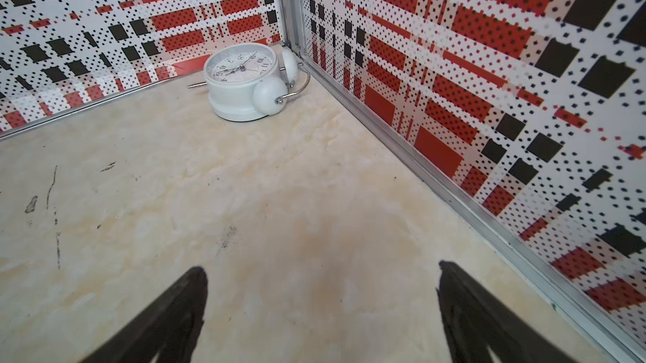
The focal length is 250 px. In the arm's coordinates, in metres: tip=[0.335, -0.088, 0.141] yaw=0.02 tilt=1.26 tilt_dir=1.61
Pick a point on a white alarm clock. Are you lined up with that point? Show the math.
White alarm clock: at (246, 82)
Where the gripper would land, going straight down: (330, 349)
Offset right in the image: about -0.099 m
Offset up in the image: about 0.249 m
Image right, in the arm's axes = (cos(yaw), sin(yaw)) = (cos(0.02), sin(0.02)) = (1.000, 0.020)
Image up, in the arm's axes = (-sin(yaw), cos(yaw)) = (-0.020, 1.000)
Move = offset right * image right + offset up * image up = -0.099 * (1.000, 0.020) + 0.249 * (-0.020, 1.000) = (-0.104, 0.247) m
New position = tip + move = (0.335, -0.088) + (-0.104, 0.247) = (0.231, 0.159) m
Length of the move = sqrt((-0.104)^2 + 0.247^2) = 0.268 m
Lined up (within 0.02 m)? 0.268 >= 0.02, so no
